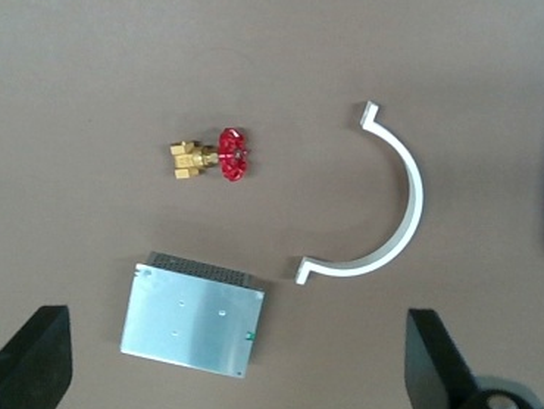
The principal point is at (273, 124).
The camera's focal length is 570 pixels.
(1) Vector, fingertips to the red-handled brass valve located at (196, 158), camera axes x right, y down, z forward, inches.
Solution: [-2.6, -1.1, 15.6]
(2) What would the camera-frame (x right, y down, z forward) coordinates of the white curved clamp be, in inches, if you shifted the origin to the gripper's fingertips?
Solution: [5.1, 2.5, 16.1]
